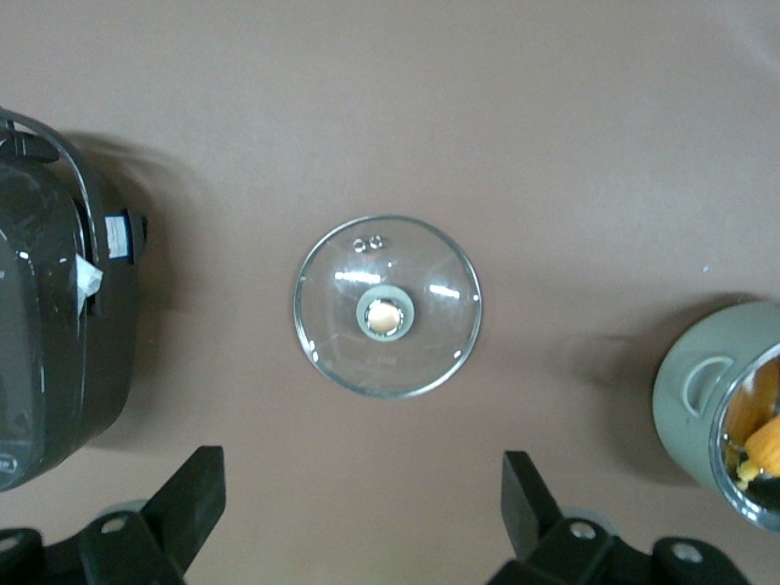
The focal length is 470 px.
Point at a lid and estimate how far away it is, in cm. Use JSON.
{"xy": [388, 297], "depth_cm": 56.5}
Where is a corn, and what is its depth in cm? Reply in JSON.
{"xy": [762, 445], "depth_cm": 54.3}
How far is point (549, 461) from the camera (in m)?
0.646
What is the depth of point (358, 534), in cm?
67.3
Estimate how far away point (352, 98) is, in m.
0.568
